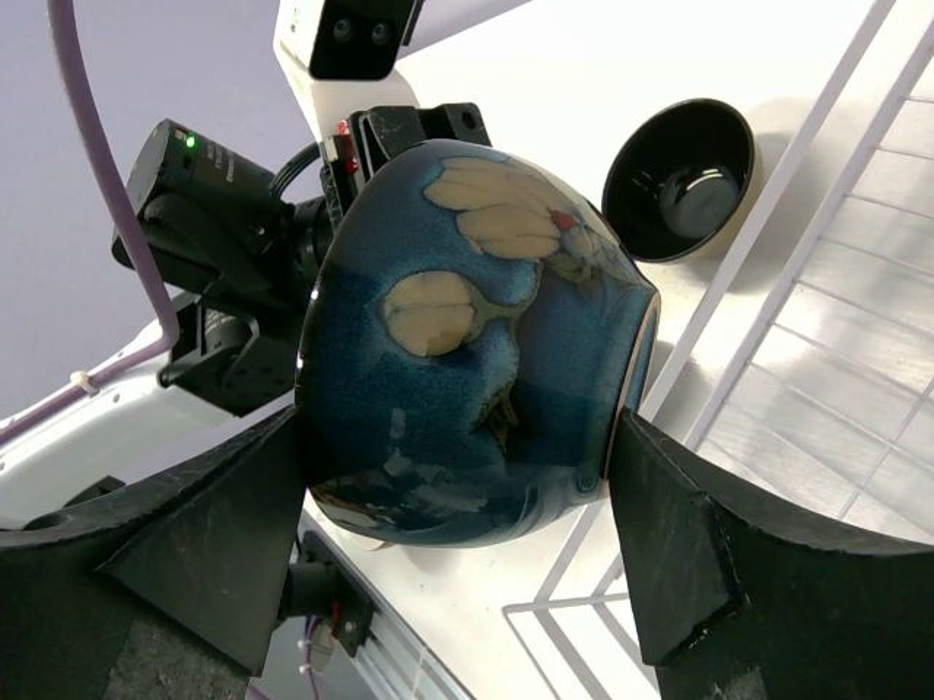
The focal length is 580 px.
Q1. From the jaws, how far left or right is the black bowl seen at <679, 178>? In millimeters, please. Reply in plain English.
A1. Lining my fingers up with the black bowl seen at <679, 178> takes a sideways move of 152 millimeters right.

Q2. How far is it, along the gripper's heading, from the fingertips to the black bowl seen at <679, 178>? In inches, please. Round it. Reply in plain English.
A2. In the gripper's forward direction, the gap from the tips to the black bowl seen at <679, 178> measures 11 inches.

